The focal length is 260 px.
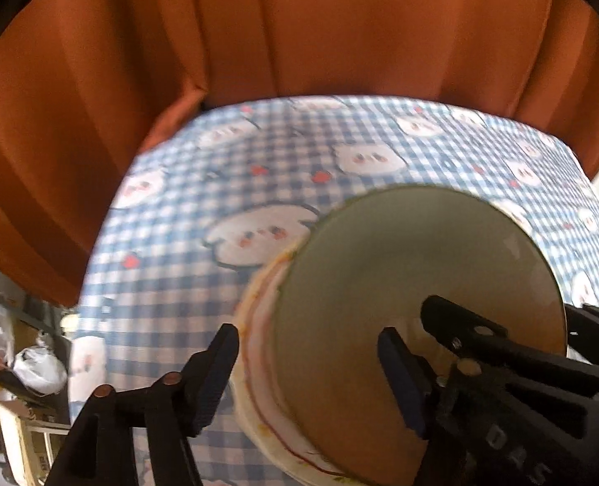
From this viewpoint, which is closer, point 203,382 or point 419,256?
point 203,382

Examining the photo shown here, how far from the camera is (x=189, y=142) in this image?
1.238 ft

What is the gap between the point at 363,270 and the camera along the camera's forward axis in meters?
0.11

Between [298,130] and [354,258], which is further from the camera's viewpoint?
[298,130]

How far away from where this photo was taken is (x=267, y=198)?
28.8 cm

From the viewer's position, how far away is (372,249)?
0.367 ft

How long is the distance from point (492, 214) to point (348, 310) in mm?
82

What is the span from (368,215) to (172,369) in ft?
0.65

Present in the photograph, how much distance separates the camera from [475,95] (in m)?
0.42

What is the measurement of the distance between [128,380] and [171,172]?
281mm

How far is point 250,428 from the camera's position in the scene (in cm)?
12.4

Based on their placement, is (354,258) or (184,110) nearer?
(354,258)

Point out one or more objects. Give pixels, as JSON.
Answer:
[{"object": "red ring", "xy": [258, 346]}, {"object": "orange curtain", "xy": [304, 35]}]

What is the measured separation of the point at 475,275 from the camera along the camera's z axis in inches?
4.13

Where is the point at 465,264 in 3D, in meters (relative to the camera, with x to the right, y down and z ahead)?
(0.082, 0.009, 0.108)

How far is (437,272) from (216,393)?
0.11 meters

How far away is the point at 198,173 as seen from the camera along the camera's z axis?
325mm

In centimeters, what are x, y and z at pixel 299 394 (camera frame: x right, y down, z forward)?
(0.0, 5.0, 7.4)
